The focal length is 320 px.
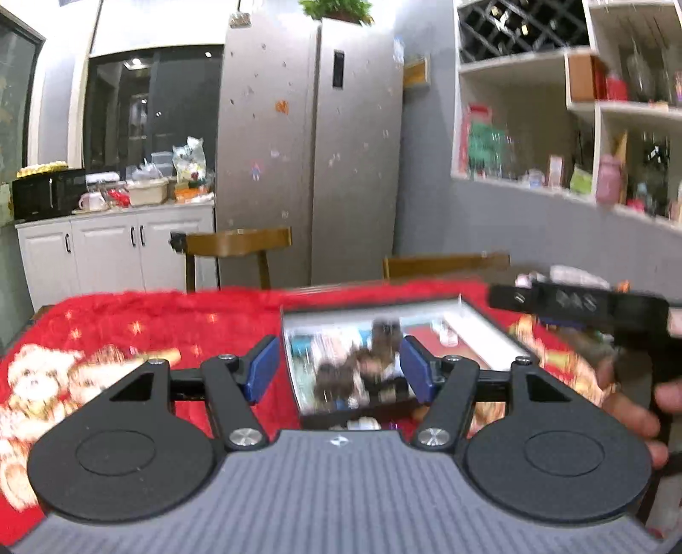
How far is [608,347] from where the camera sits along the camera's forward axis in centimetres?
45.1

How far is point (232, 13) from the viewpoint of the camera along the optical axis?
1052 mm

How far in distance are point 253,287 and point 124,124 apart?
1.556 metres

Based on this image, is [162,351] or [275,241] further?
[275,241]

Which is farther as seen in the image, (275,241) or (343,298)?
(275,241)

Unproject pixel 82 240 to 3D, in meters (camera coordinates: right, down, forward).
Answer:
(-1.490, -0.163, 1.381)

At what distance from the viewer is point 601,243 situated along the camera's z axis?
74.0 centimetres

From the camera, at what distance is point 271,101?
50.36 inches

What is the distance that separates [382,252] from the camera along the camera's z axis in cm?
174.1

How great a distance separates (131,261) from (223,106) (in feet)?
3.344

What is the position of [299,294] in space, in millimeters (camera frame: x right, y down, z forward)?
(-79, 48, 597)

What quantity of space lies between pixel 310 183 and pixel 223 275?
0.601 m

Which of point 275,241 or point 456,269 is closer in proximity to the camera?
point 456,269

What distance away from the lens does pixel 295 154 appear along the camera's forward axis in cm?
140.6

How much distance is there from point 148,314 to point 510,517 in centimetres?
57.9

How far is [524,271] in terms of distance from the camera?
0.900 m

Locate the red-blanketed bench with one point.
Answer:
[149,315]

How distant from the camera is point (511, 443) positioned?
0.052 m
